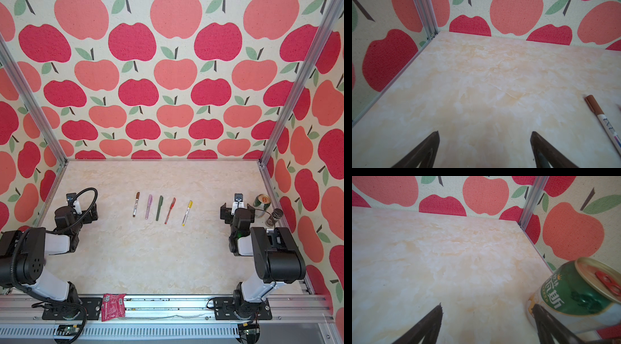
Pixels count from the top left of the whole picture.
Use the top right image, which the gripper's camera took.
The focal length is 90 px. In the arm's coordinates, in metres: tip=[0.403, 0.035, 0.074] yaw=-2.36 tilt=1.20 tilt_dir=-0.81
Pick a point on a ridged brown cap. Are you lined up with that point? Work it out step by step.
Ridged brown cap: at (594, 106)
Going straight down, the gripper lands at: (482, 148)
Gap right in the image ≈ 0.230 m
Gap up in the image ≈ 0.065 m
Image right, in the arm's axes = (cos(yaw), sin(yaw)) = (cos(-2.36), sin(-2.36)) = (-0.710, -0.704)
Image up, in the arm's axes = (-sin(yaw), cos(yaw)) = (0.704, -0.710)
Move = gap right × image right + gap up × image up = 0.230 × (-0.710, -0.704) + 0.065 × (0.704, -0.710) = (-0.118, -0.208) m
Target = tip + move = (0.403, 0.035) + (-0.118, -0.208) = (0.285, -0.173) m
Distance to move = √((-0.118)² + (-0.208)²) = 0.239 m
Lined up (within 0.02 m)? 0.239 ≥ 0.02, so no
